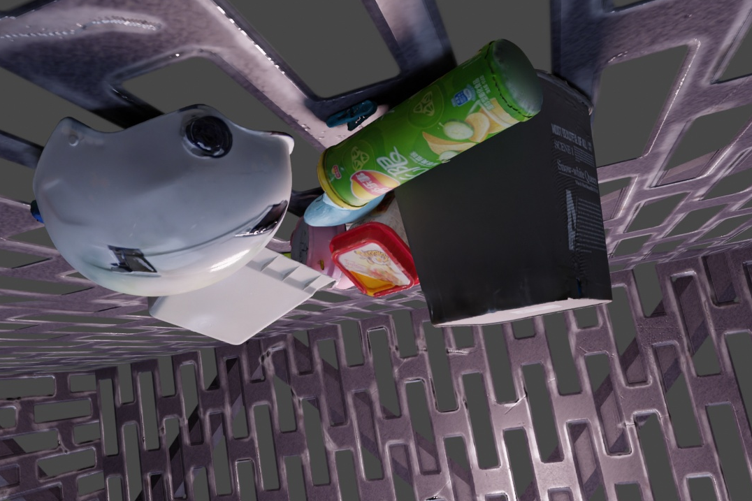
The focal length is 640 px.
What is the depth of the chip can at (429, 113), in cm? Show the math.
Edges: (328, 199), (532, 66)
Actual span across the view ≈ 22.4 cm
Span in the image = √((532 - 328)² + (199 - 66)²) = 244 px
Distance = focal length × actual span / span in the image = 640 × 22.4 / 244 = 58.8 cm
